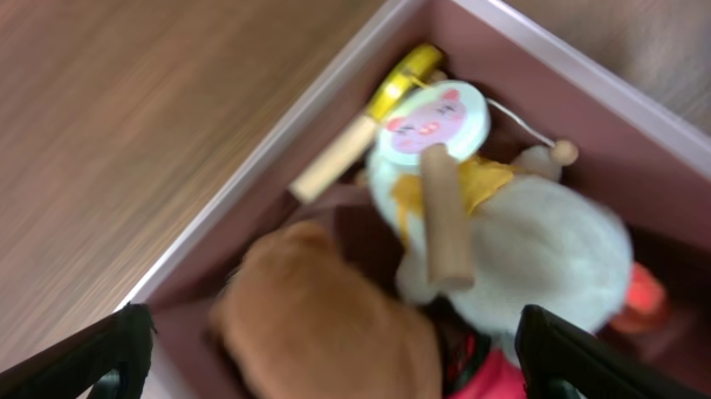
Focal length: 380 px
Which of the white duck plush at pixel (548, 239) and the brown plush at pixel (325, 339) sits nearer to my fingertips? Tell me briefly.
Pretty sure it's the brown plush.

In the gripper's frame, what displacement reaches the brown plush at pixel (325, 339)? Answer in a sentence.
It's 0.003 m left, 0.041 m down and 0.032 m forward in the gripper's frame.

